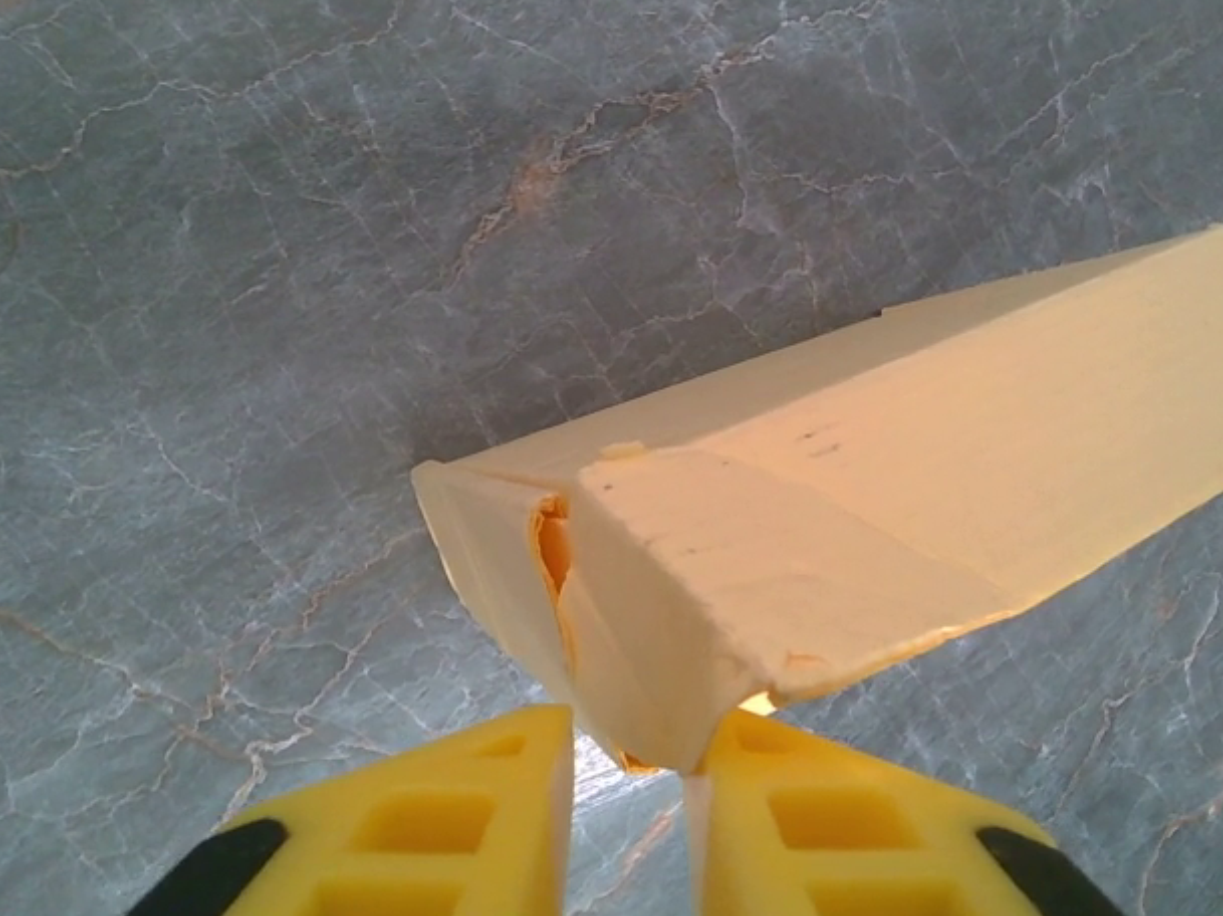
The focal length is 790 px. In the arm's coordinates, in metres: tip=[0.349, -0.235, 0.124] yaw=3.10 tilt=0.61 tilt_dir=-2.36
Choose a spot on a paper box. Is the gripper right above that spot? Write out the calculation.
Paper box: pixel (772, 527)
Going straight down, the gripper lands at: (600, 718)
Error right in the picture ≈ 0.017 m
Error up in the picture ≈ 0.025 m
Picture right, in the arm's axes = (cos(yaw), sin(yaw)) = (cos(3.10), sin(3.10)) = (-0.999, 0.042)
Picture up, in the arm's axes = (-sin(yaw), cos(yaw)) = (-0.042, -0.999)
Move = error right · picture right + error up · picture up = 0.017 · (-0.999, 0.042) + 0.025 · (-0.042, -0.999) = (-0.018, -0.024) m
Goal = tip + move = (0.349, -0.235) + (-0.018, -0.024) = (0.331, -0.259) m
Distance to move = √((-0.018)² + (-0.024)²) = 0.030 m
Lined up (within 0.02 m)? 0.030 ≥ 0.02, so no
